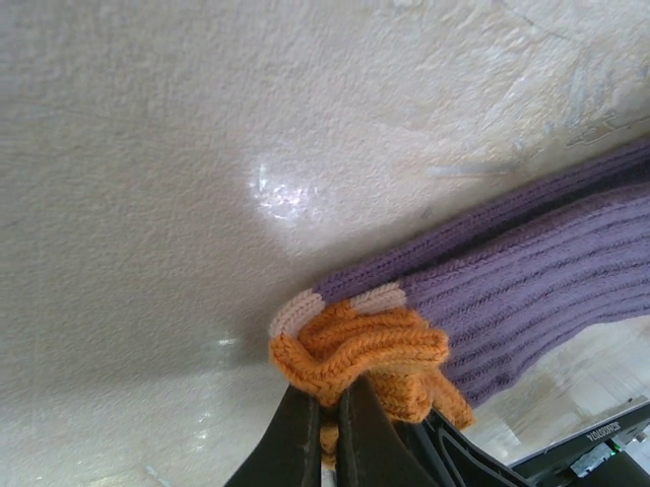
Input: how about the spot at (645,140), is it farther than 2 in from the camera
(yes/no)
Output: Yes.
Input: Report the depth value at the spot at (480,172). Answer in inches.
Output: 3.4 in.
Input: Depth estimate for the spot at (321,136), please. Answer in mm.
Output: 66 mm.
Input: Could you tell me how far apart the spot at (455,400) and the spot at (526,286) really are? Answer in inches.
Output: 1.4 in.
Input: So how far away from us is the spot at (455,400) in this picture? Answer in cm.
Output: 10.6 cm.
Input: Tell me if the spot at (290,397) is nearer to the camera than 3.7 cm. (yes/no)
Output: No.
